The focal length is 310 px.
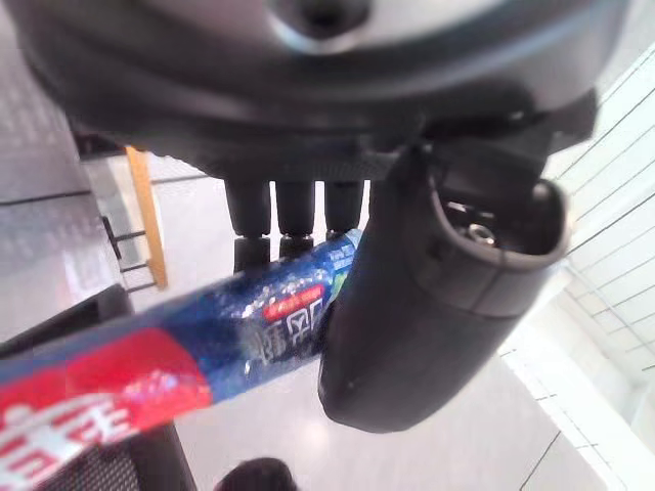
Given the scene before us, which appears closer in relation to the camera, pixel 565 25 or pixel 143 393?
pixel 565 25

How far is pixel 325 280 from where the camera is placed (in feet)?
0.37

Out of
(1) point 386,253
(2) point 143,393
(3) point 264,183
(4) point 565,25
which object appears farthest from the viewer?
(3) point 264,183

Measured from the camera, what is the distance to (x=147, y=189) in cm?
25.5

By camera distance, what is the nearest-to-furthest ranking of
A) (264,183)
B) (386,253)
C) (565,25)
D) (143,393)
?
(565,25), (386,253), (143,393), (264,183)

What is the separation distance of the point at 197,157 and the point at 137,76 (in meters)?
0.02

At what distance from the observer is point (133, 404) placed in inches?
3.21

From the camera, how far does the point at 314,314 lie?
0.359ft

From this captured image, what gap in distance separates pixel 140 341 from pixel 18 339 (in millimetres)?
431

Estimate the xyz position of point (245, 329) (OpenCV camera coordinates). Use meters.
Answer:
(-0.027, 0.024, 0.100)

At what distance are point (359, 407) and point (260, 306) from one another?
0.04 meters

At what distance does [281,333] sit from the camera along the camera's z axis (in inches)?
4.15

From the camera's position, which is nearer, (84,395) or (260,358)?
(84,395)

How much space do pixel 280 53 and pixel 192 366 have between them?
0.09 metres

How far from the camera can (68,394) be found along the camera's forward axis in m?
0.07

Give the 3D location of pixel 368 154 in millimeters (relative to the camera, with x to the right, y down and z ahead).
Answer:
(8, -20, 59)

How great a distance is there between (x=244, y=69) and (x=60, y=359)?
0.09m

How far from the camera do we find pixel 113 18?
4.1cm

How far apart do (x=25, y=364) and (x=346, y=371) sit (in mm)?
82

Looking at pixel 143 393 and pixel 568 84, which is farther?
pixel 143 393

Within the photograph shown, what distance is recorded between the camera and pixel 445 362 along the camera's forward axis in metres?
0.07

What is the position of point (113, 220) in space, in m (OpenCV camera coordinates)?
(-0.212, -0.036, 0.302)

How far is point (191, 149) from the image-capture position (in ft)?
0.20
